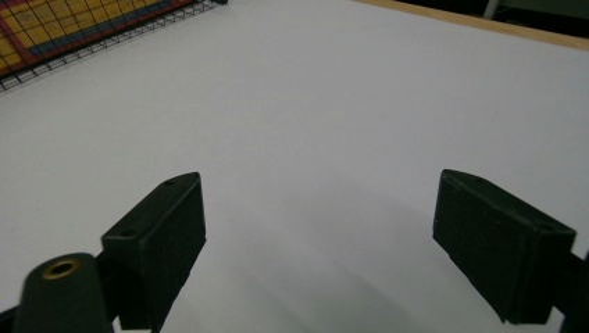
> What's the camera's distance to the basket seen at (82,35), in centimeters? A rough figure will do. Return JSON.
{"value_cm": 30}
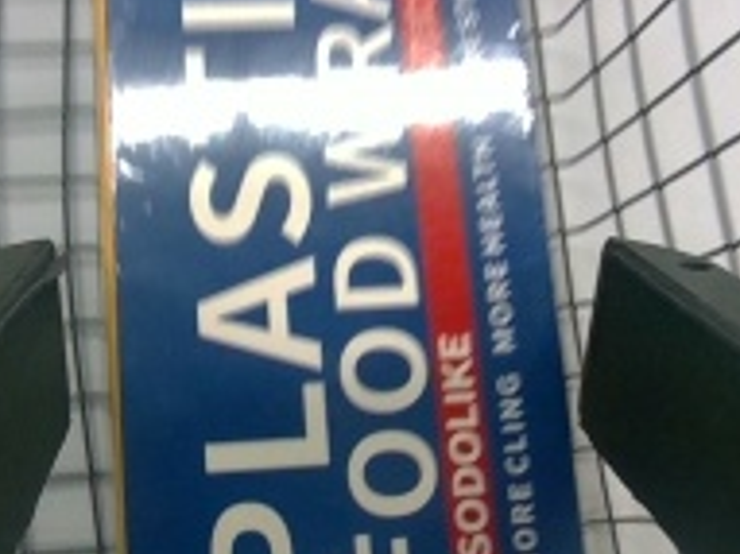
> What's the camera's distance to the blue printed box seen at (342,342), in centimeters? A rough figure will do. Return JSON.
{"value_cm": 9}
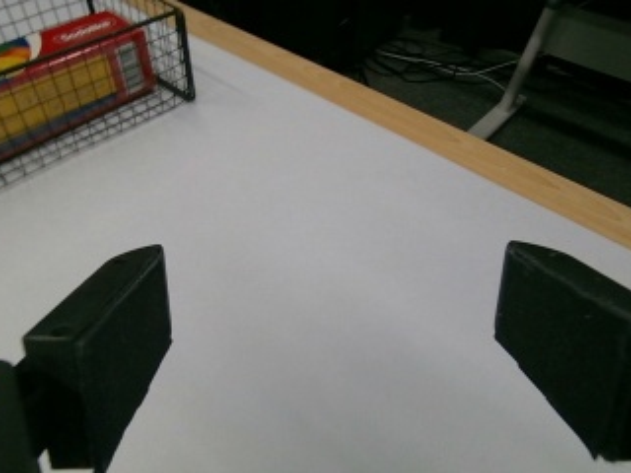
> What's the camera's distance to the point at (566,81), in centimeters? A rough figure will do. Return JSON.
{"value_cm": 183}
